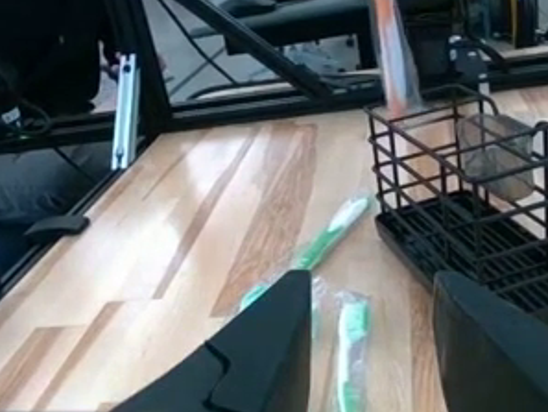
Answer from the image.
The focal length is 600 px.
[request] Give me the depth of the spot at (x=381, y=220). (Unit: millimetres) Answer in JSON.
[reply] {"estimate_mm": 447}
[request] Give me the depth of the spot at (x=233, y=196). (Unit: millimetres) Answer in JSON.
[reply] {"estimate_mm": 573}
[request] Give me the depth of the spot at (x=244, y=111). (Unit: millimetres) Answer in JSON.
[reply] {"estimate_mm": 776}
[request] Give me the depth of the spot at (x=281, y=237). (Unit: millimetres) Answer in JSON.
[reply] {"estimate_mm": 484}
